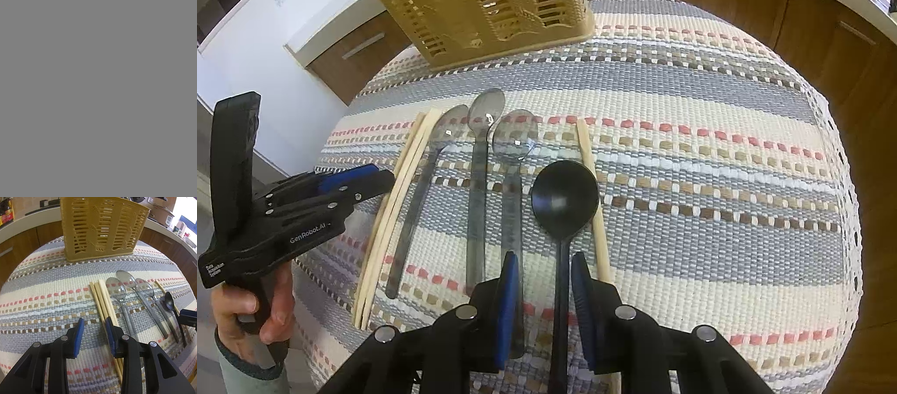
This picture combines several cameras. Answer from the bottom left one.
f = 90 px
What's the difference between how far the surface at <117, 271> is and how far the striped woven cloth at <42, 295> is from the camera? 4.9 centimetres
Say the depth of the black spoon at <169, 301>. 15.6 centimetres
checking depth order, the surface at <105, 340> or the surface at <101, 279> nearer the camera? the surface at <105, 340>
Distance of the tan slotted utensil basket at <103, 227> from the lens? 14.0 centimetres
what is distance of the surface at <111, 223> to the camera 13.4 centimetres
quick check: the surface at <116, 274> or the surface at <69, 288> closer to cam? the surface at <69, 288>
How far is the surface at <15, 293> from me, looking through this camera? 13.6 centimetres
